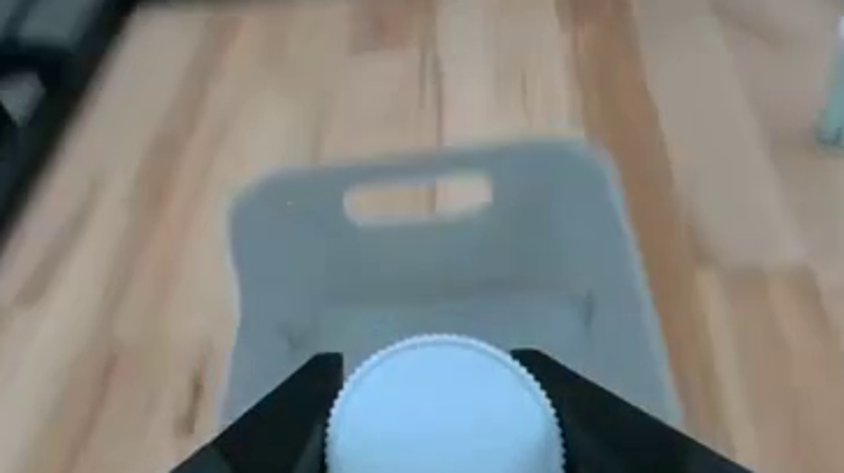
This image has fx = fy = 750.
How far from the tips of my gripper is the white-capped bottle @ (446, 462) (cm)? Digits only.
2.8
